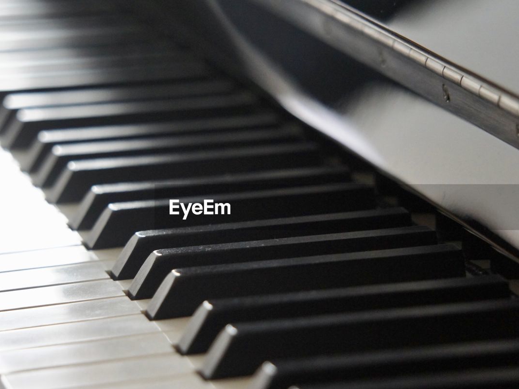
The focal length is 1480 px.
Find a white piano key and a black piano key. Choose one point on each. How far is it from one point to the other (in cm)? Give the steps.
White piano key: at (97, 374), depth: about 35.4 cm
Black piano key: at (369, 333), depth: about 35.6 cm
Difference across the image: about 6.6 cm
Depth difference = 35.6 - 35.4 = 0.2 cm
Distance = sqrt(difference across the image^2 + depth difference^2) = sqrt(6.6^2 + 0.2^2) = 6.6 cm
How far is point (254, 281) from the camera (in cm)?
38.5
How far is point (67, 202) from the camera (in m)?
0.47
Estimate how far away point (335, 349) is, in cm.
35.4
